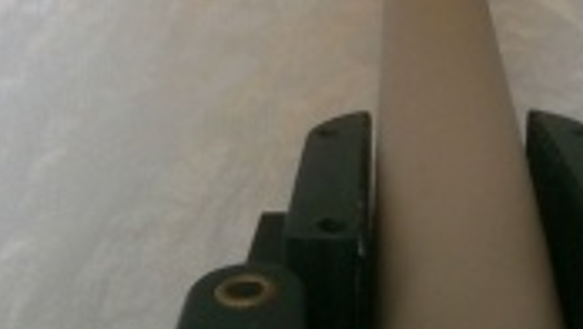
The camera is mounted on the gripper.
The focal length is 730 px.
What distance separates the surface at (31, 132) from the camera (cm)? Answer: About 13.7 centimetres
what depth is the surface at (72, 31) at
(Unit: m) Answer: About 0.150 metres
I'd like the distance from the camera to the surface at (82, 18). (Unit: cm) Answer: About 15.2 centimetres
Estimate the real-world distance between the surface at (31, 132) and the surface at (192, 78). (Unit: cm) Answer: About 3.0 centimetres
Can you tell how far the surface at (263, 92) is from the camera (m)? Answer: About 0.135 metres
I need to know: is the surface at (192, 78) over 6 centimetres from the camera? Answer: Yes
